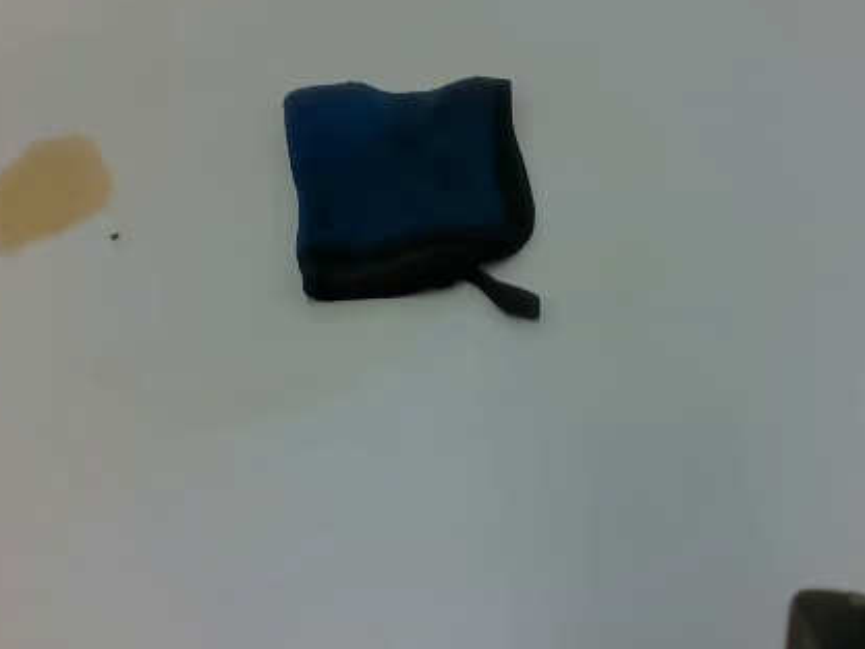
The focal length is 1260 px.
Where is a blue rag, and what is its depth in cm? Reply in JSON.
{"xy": [407, 191], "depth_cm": 57.3}
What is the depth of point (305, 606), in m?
0.48
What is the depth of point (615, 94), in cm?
61.9
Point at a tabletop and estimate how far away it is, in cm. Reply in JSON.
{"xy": [675, 490], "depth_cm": 49.8}
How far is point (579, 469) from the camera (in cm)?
50.5
